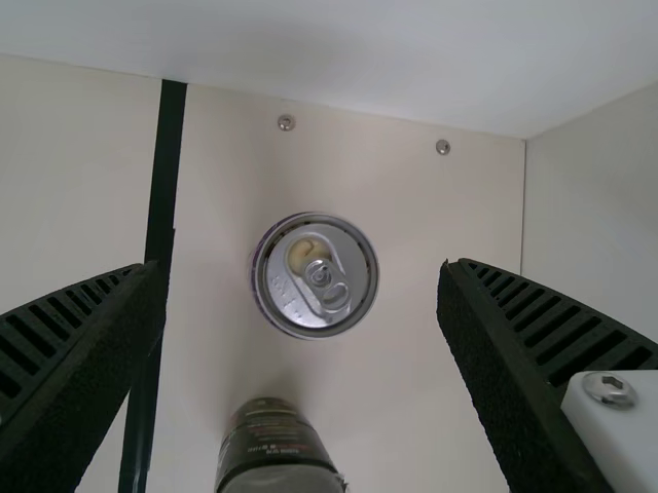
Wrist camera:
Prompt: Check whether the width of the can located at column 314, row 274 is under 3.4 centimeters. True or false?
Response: False.

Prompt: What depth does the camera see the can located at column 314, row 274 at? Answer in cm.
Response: 17.4 centimeters.

